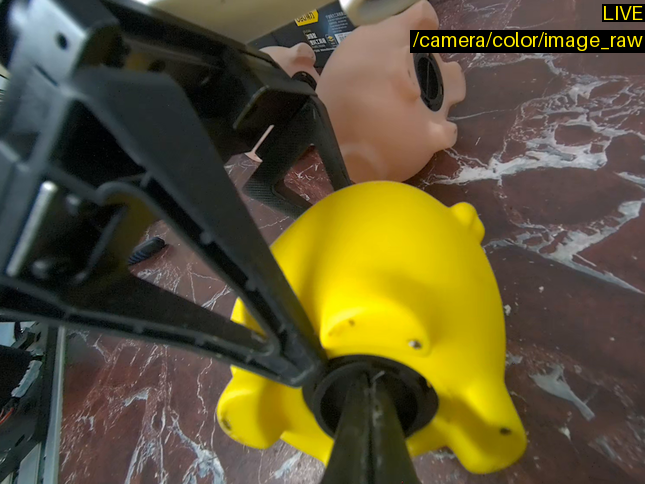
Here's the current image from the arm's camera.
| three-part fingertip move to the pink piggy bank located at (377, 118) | 5 mm to the right, then 61 mm up, then 136 mm forward. |
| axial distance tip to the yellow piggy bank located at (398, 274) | 9 mm. |
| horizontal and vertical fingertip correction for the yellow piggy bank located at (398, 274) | 9 mm to the right, then 37 mm up. |
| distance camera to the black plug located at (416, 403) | 88 mm. |
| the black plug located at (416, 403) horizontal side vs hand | Right. |
